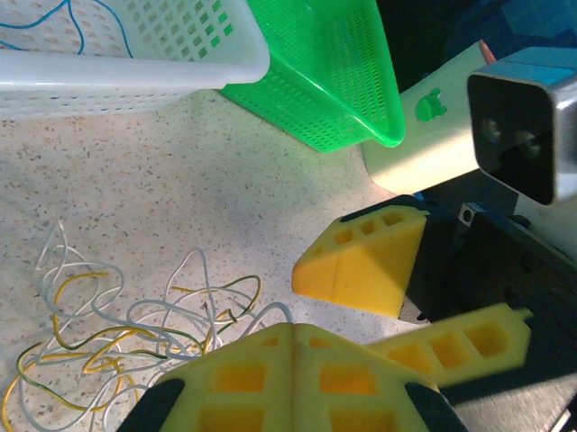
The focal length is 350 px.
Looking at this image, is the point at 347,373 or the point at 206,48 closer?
the point at 347,373

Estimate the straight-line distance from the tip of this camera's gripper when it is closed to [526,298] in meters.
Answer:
0.072

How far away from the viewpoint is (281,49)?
481 mm

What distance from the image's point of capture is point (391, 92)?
18.00 inches

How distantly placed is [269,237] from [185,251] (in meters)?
0.093

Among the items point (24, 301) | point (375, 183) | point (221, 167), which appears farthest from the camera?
point (375, 183)

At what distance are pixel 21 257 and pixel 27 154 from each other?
2.67 inches

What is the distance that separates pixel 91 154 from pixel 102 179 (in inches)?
0.79

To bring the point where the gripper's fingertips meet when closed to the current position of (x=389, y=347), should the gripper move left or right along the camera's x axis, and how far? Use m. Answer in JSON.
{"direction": "right", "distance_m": 0.029}

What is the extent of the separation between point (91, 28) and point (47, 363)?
0.814 ft

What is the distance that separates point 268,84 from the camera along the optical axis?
1.087 feet

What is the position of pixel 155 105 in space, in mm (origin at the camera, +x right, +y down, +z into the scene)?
(-104, -86, 273)

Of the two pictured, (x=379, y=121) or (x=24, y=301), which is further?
(x=379, y=121)

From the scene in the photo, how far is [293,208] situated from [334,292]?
23.0 centimetres

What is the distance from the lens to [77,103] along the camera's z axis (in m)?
0.216

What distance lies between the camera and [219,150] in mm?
338

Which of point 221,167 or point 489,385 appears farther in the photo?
point 221,167

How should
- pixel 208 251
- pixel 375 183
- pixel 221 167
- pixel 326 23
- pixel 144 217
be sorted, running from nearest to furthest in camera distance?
pixel 144 217
pixel 208 251
pixel 221 167
pixel 375 183
pixel 326 23

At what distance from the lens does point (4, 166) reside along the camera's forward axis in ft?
0.684

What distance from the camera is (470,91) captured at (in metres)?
0.124

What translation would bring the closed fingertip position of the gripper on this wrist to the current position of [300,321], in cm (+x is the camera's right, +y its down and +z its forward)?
(1.1, 6.9, 24.7)

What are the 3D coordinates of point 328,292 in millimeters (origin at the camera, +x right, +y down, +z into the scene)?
(18, 34, 157)

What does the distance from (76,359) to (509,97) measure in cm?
24.2

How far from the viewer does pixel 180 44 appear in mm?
281

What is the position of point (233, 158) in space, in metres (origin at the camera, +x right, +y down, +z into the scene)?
(-0.055, -0.056, 0.346)

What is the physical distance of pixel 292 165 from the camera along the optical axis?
0.411 m

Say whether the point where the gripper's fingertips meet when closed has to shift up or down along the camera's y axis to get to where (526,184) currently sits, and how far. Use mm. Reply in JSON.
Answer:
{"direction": "up", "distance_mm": 45}
